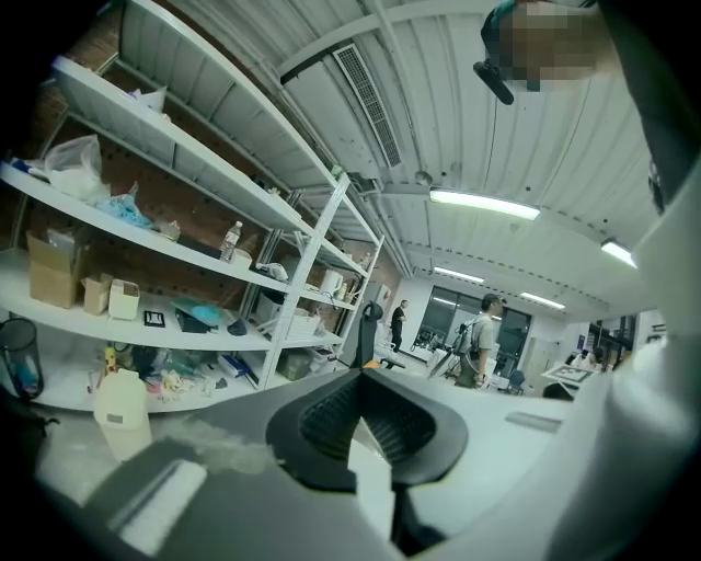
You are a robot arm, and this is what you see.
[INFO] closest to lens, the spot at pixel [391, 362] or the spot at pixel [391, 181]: The spot at pixel [391, 362].
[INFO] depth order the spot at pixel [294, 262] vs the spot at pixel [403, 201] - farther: The spot at pixel [403, 201].
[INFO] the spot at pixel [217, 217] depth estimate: 1.00 m.
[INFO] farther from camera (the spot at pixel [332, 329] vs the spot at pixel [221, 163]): The spot at pixel [332, 329].
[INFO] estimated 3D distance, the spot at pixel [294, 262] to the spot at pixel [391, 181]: 1.81 m.
